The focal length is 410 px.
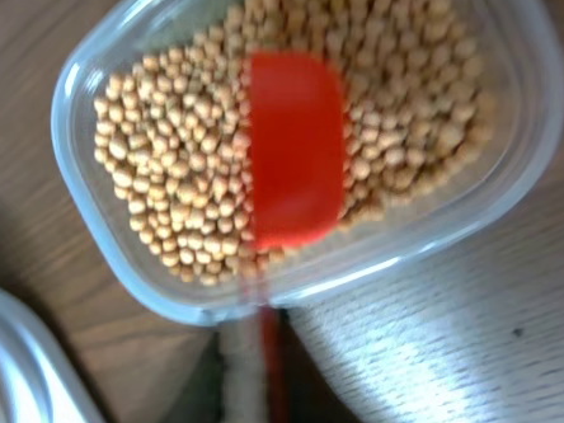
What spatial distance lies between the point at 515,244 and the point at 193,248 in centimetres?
14.0

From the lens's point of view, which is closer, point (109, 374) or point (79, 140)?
point (79, 140)

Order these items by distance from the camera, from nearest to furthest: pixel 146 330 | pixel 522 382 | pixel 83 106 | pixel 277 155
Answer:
pixel 277 155, pixel 83 106, pixel 522 382, pixel 146 330

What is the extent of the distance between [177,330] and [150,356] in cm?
3.0

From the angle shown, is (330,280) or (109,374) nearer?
(330,280)

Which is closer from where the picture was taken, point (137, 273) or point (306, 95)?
point (306, 95)

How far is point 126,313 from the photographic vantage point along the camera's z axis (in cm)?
25.5

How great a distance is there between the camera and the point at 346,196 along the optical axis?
0.148 metres

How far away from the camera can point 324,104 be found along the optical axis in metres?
0.128

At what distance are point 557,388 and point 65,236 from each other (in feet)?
0.908

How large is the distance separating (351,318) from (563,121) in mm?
127

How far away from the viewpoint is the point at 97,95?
0.153 metres

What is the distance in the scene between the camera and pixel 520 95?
118 millimetres

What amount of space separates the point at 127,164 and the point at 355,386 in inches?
6.48

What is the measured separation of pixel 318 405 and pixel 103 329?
0.239 m

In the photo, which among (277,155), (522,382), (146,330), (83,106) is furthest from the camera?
(146,330)

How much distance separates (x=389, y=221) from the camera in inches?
5.66

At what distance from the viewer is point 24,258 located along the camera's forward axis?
26.7cm

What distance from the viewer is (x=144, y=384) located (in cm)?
26.4

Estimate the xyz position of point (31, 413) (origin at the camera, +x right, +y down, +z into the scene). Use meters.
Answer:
(-0.160, 0.129, 0.248)

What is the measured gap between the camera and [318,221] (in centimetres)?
13.2

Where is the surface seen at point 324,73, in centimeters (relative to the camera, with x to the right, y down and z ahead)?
(1.3, -4.3, 12.9)

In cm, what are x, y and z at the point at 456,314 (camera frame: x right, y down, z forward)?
(8.2, 4.9, 20.5)
